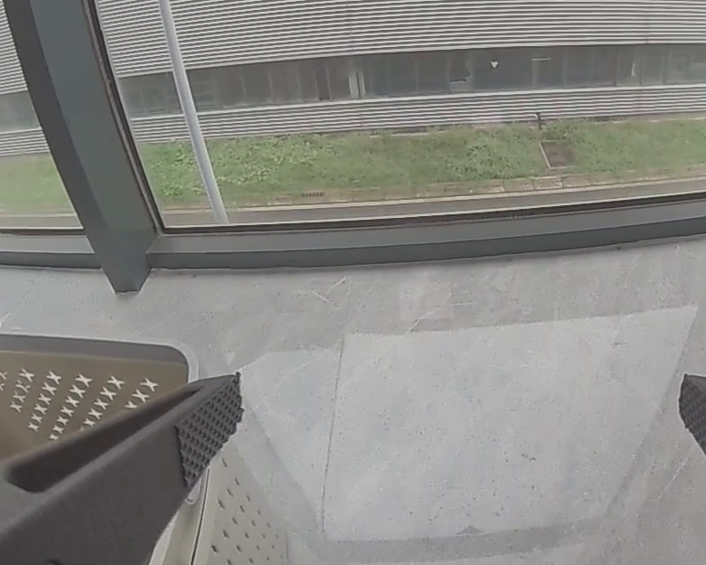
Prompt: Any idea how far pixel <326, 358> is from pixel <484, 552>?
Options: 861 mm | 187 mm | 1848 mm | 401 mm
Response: 401 mm

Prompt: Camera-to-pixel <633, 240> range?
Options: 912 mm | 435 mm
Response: 912 mm

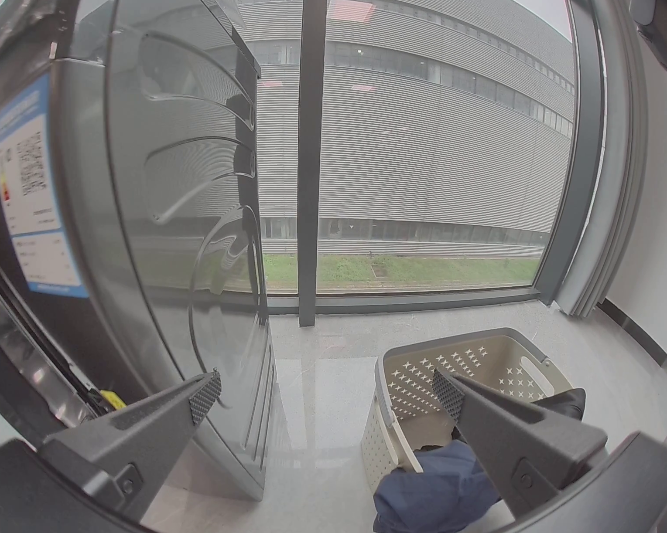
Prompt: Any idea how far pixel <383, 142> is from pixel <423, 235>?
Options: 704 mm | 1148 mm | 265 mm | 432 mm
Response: 432 mm

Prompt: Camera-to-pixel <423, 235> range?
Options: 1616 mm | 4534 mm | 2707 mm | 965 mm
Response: 965 mm

